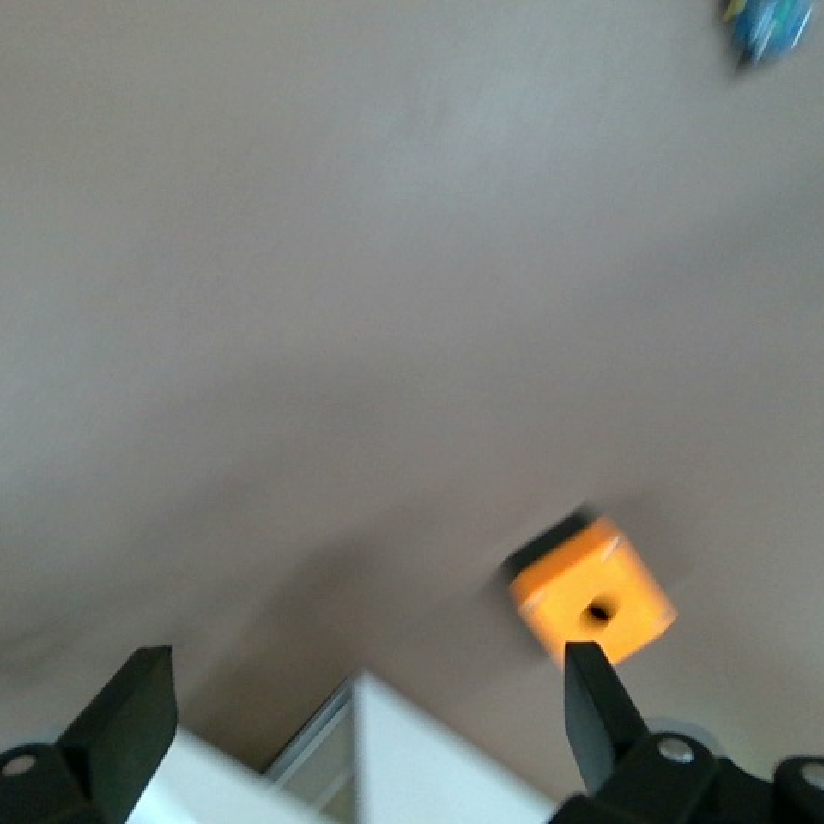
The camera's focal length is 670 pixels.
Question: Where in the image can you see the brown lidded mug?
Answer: not in this picture

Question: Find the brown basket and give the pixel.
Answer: brown basket not found

